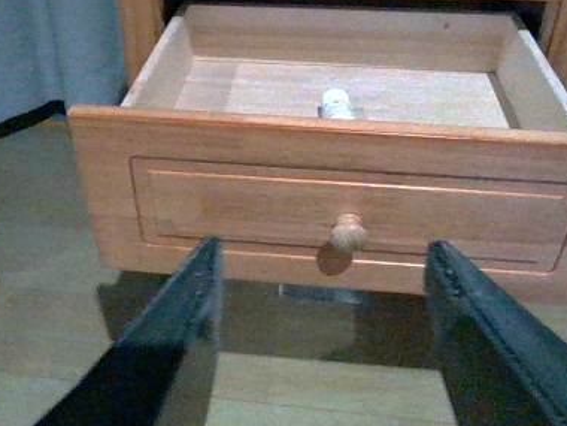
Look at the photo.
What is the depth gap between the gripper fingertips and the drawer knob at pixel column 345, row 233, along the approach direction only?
about 8 inches
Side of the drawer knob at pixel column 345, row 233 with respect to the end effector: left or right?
right
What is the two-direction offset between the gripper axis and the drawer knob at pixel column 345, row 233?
right 2 inches; down 7 inches
